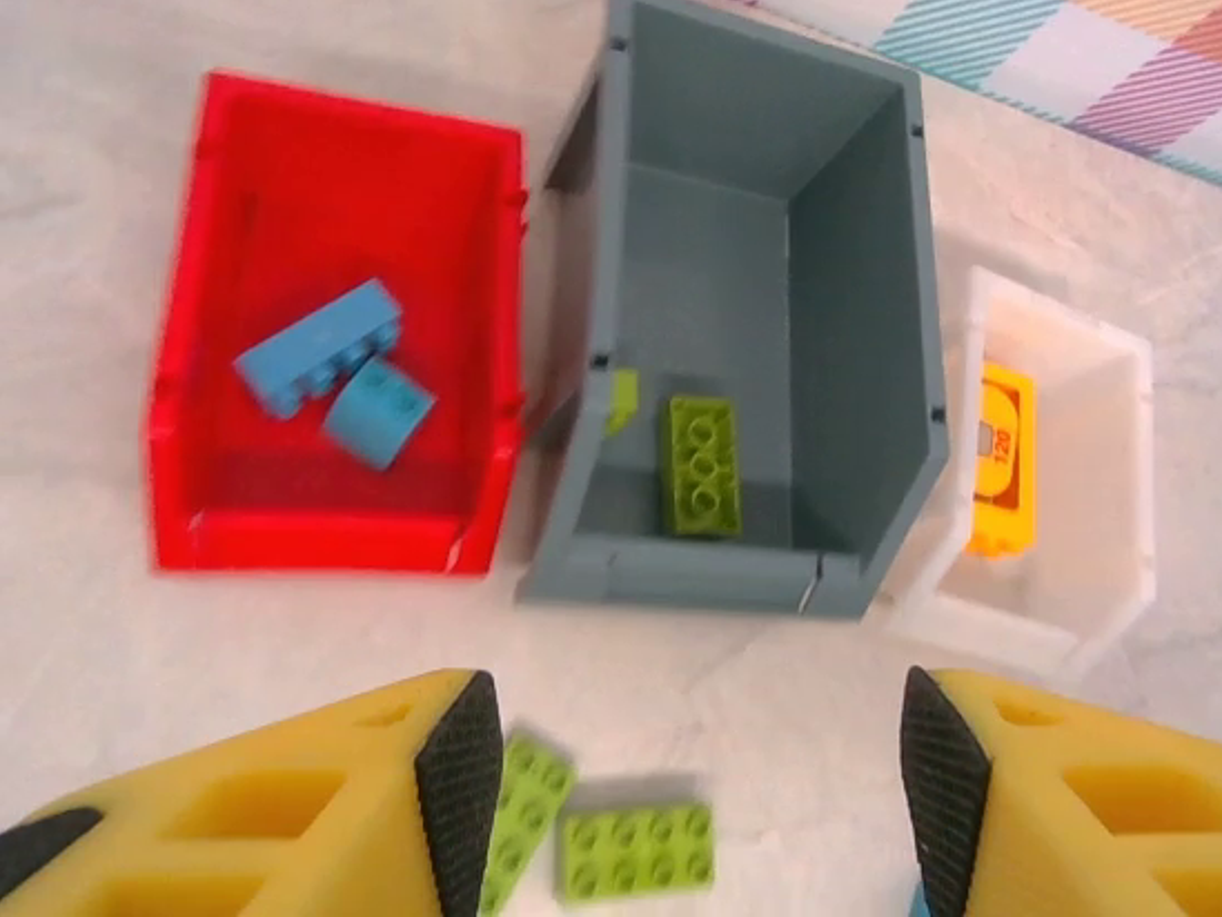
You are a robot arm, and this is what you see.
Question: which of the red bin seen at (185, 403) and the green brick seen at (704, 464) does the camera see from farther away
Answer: The green brick

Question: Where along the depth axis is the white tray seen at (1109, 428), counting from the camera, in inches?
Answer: Roughly 18.3 in

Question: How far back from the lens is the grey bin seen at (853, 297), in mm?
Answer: Roughly 421 mm

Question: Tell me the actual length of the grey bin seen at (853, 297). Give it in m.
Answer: Roughly 0.255 m

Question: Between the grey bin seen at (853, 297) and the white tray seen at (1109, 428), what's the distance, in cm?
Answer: Roughly 16.6 cm

